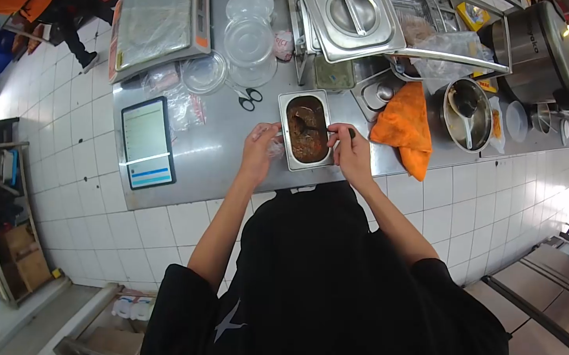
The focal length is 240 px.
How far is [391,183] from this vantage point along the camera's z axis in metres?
1.532

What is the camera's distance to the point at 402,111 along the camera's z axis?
0.594 m

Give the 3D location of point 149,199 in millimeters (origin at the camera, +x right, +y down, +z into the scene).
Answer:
(-401, 62, 632)

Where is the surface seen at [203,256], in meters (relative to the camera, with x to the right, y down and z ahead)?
(-0.160, 0.154, 0.437)

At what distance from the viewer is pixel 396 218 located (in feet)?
1.409

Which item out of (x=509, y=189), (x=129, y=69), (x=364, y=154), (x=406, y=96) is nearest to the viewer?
(x=364, y=154)

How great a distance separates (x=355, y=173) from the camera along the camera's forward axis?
44.8 cm

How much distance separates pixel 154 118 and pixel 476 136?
3.413ft

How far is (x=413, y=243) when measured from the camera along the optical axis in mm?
405

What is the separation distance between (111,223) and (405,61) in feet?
6.867

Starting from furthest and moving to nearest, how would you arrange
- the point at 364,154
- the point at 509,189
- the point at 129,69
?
the point at 509,189 > the point at 129,69 > the point at 364,154

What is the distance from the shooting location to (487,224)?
5.333 ft

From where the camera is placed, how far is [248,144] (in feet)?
1.656

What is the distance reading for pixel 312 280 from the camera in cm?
126.8

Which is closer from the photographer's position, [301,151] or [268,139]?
[268,139]

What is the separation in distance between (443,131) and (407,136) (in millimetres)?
270

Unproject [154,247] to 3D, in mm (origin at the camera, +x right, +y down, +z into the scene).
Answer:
(-982, 521, 1568)

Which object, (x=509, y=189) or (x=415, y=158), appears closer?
(x=415, y=158)

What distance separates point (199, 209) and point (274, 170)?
1.021 m

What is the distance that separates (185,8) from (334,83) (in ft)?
1.445

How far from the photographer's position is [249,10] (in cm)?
52.9

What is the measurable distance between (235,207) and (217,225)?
0.051 meters

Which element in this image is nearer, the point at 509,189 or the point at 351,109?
the point at 351,109
